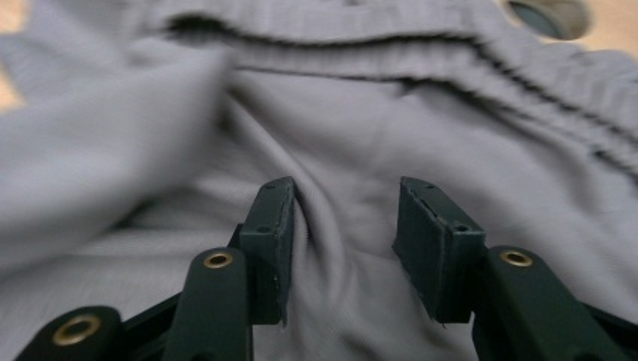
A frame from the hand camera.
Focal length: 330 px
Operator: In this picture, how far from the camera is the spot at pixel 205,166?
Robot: Close to 5 inches.
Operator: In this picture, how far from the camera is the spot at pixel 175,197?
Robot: Close to 4 inches.
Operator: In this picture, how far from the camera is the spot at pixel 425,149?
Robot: Close to 5 inches.
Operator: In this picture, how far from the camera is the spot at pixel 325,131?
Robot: Close to 5 inches.
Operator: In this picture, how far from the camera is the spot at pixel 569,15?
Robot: Close to 7 inches.
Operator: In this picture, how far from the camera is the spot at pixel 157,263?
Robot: Close to 4 inches.
